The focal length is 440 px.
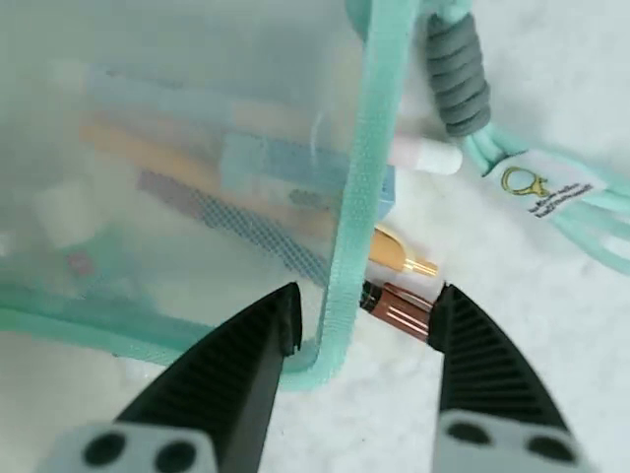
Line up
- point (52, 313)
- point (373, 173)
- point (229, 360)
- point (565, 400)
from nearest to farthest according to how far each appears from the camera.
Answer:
1. point (229, 360)
2. point (373, 173)
3. point (52, 313)
4. point (565, 400)

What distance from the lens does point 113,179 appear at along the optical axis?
168 millimetres

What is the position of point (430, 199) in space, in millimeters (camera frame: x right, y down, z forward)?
(41, -14, 171)

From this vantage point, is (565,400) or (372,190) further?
(565,400)

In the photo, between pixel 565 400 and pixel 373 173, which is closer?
pixel 373 173

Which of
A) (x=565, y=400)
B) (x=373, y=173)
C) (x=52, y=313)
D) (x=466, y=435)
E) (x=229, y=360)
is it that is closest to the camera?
(x=466, y=435)

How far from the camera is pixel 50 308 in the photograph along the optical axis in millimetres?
166

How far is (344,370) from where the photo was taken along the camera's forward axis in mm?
200

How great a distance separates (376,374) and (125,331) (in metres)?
0.106

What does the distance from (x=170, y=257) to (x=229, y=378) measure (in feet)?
0.305

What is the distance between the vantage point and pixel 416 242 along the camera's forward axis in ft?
0.581

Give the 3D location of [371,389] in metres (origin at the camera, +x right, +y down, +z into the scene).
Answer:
(0.021, 0.070, 0.202)

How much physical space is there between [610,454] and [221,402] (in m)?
0.212

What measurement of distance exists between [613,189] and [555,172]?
0.077 feet

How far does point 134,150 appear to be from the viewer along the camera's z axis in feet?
0.542

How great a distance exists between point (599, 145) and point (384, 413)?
143 millimetres

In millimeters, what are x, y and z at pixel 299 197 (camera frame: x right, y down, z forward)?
(-10, -15, 166)

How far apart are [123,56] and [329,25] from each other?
0.072 metres

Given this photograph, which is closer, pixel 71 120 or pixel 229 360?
pixel 229 360

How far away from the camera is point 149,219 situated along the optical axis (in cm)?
17.1

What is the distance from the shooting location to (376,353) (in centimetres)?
19.6

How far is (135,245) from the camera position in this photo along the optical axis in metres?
0.171

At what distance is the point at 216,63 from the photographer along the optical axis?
155mm
